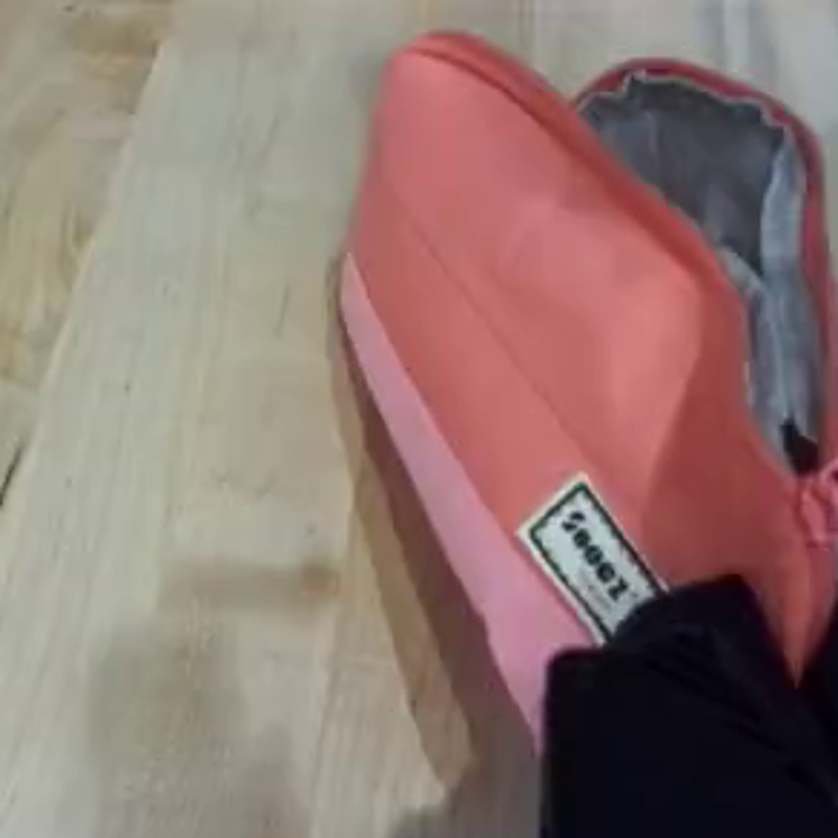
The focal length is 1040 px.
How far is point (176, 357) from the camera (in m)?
0.311
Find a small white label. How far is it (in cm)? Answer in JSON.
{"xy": [572, 535], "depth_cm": 21.3}
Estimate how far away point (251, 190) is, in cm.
35.2
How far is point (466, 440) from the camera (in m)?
0.227
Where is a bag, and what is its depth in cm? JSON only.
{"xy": [592, 291], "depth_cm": 21.2}
